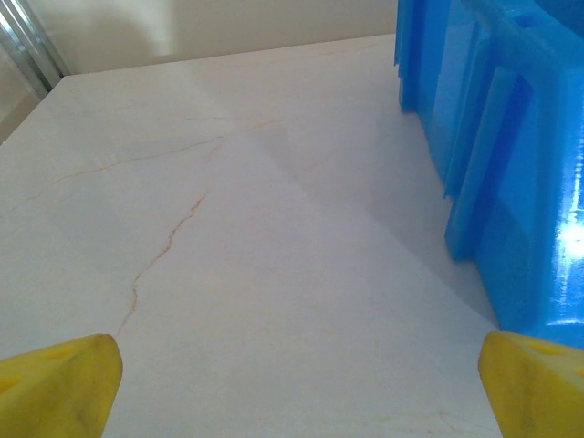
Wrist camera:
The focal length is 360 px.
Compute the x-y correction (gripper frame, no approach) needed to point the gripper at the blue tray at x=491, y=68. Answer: Go 7.0 centimeters to the right and 6.5 centimeters up.
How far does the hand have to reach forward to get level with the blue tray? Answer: 7.1 centimeters along the approach axis.
